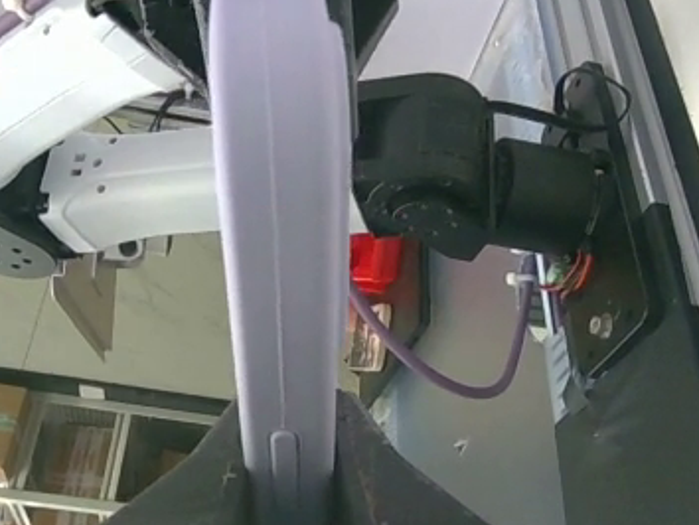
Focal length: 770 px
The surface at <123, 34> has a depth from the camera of 0.307 m.
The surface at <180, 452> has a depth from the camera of 2.945 m.
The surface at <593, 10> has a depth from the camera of 0.530 m.
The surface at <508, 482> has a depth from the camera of 0.517 m.
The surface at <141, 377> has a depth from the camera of 2.893 m.
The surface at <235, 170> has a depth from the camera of 0.075 m.
